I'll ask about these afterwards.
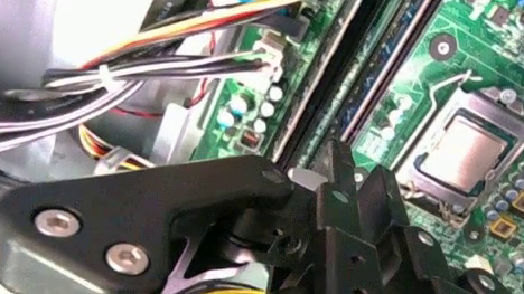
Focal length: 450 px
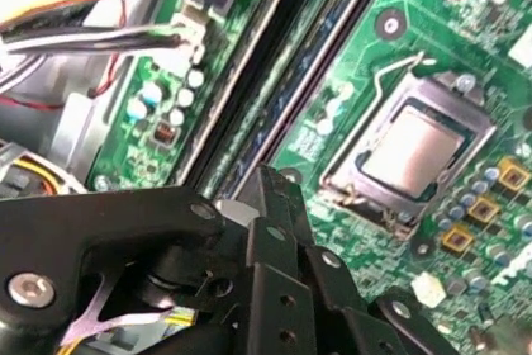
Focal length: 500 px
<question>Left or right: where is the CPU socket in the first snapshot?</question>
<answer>right</answer>
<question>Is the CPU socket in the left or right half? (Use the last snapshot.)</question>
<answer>right</answer>
